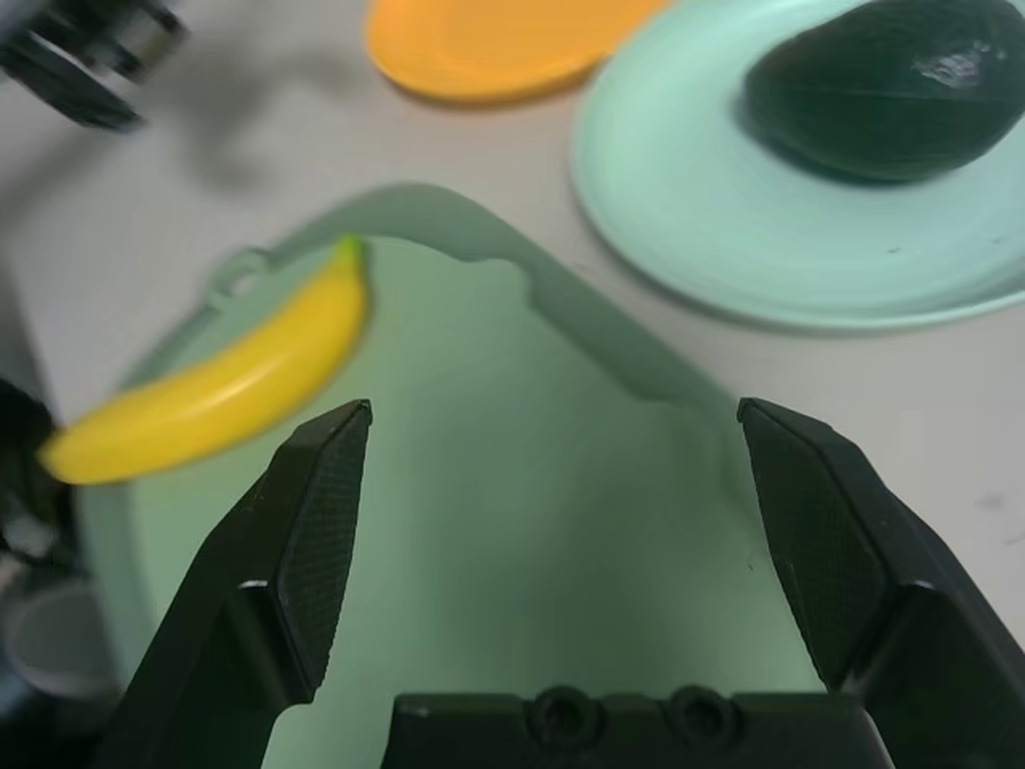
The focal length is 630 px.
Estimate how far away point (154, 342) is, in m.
0.310
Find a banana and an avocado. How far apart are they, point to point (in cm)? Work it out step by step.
Banana: at (209, 407), depth ≈ 24.6 cm
Avocado: at (899, 92), depth ≈ 19.7 cm
Difference across the image ≈ 26.2 cm
Depth difference = 24.6 - 19.7 = 4.9 cm
Total distance = √(difference across the image² + depth difference²) = √(26.2² + 4.9²) = 26.7 cm
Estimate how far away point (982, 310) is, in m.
0.178
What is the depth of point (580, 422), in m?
0.217
